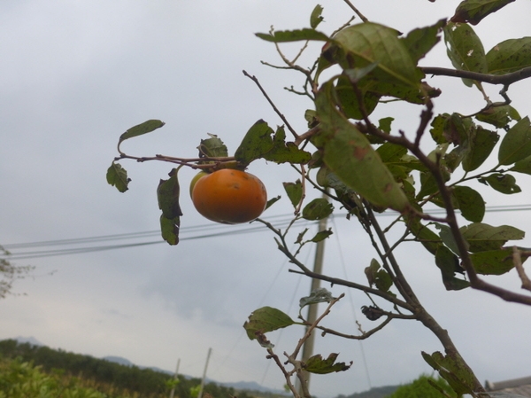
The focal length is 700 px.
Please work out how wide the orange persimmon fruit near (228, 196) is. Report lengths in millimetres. It measures about 76 millimetres.
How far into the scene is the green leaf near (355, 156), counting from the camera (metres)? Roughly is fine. It's 0.45 metres away.
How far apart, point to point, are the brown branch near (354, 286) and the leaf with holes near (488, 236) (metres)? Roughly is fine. Roughly 0.15 metres in a straight line.
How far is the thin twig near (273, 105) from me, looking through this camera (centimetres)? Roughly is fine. 67 centimetres, roughly.
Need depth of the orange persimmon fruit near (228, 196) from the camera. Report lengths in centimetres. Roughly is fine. 69 centimetres or so.
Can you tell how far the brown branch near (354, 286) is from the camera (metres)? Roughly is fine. It's roughly 0.74 metres from the lens.
